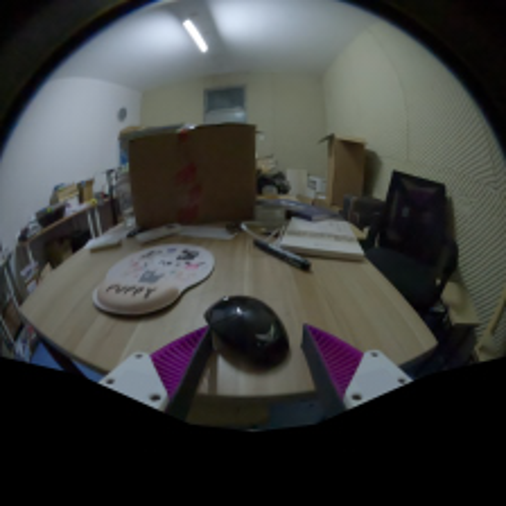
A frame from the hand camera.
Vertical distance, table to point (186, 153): 23 cm
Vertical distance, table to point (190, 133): 29 cm
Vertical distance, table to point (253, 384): 0 cm
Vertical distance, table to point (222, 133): 28 cm
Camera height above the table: 17 cm
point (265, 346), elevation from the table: 2 cm
